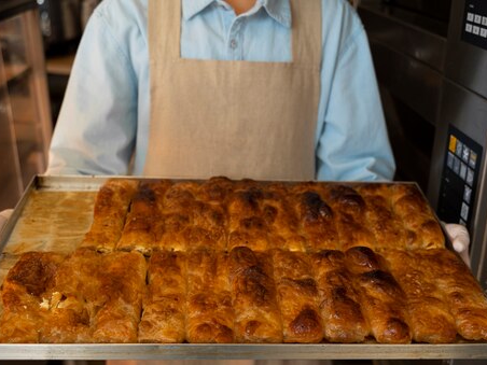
With the gripper opened to 2 centimeters, will the golden brown pastry at (x=253, y=297) fit between the fingers? -> no
So how far away from us is the golden brown pastry at (x=253, y=297) in this picture? -> roughly 107.9 centimeters
